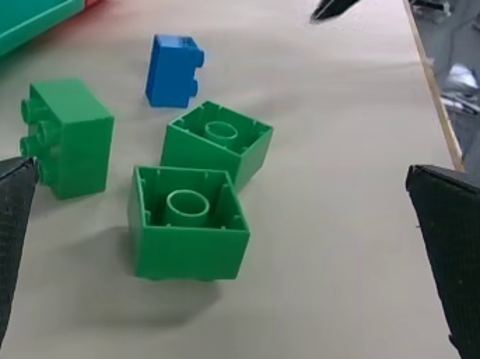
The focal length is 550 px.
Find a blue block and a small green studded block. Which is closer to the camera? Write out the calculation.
Blue block: at (177, 55), depth ≈ 25.8 cm
Small green studded block: at (70, 125), depth ≈ 18.0 cm
Compare the depths: 18.0 < 25.8
Answer: small green studded block
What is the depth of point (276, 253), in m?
0.187
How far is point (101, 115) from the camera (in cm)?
18.6
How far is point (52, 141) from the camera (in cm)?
18.3
